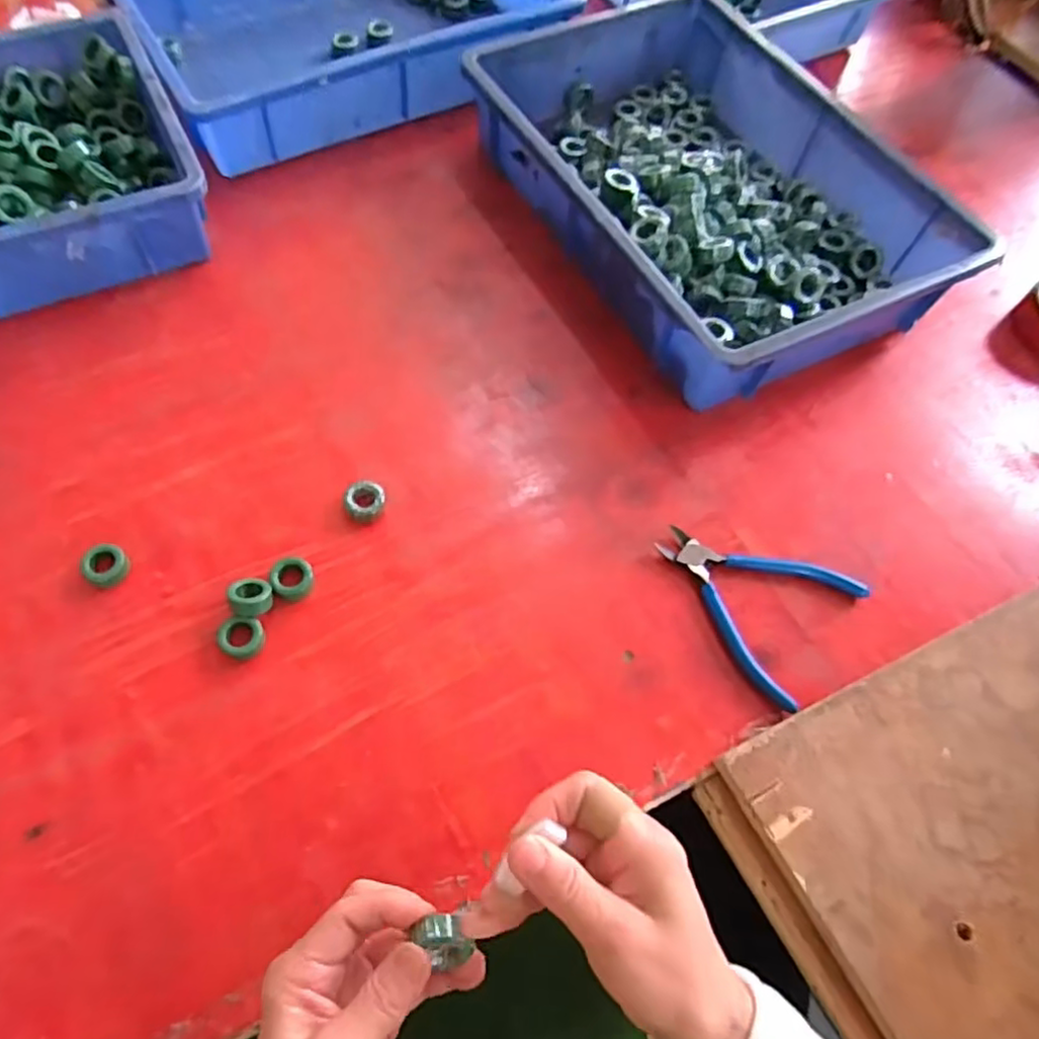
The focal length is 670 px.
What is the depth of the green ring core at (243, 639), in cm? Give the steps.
Opposite edges: (215, 637), (265, 637)
Physical size across the line of sight ≈ 3.5 cm
Size in pixels = 265 - 215 = 50 px
Distance from the camera = focal length · physical size / size in pixels = 670 · 3.5 / 50 = 46.9 cm
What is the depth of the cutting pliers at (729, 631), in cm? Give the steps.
Opposite edges: (671, 527), (796, 712)
Physical size across the line of sight ≈ 16.5 cm
Size in pixels = √((796 - 671)² + (712 - 527)²) = 223 px
Distance from the camera = focal length · physical size / size in pixels = 670 · 16.5 / 223 = 49.6 cm
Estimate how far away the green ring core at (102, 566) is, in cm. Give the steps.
Opposite edges: (80, 565), (130, 565)
Physical size across the line of sight ≈ 3.7 cm
Size in pixels = 130 - 80 = 50 px
Distance from the camera = focal length · physical size / size in pixels = 670 · 3.7 / 50 = 49.6 cm
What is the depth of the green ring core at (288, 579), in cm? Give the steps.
Opposite edges: (291, 557), (291, 602)
Physical size across the line of sight ≈ 3.3 cm
Size in pixels = 602 - 557 = 45 px
Distance from the camera = focal length · physical size / size in pixels = 670 · 3.3 / 45 = 49.1 cm
